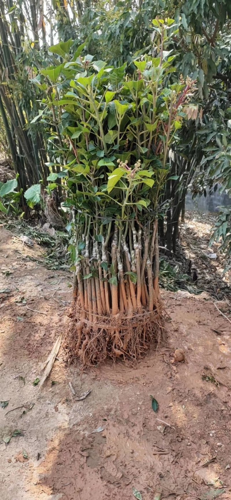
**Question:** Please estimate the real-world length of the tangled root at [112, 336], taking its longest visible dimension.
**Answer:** Around 0.38 metres

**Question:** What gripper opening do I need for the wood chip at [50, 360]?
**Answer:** Around 0.03 metres

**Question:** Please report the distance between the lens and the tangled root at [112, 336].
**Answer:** Around 1.55 metres

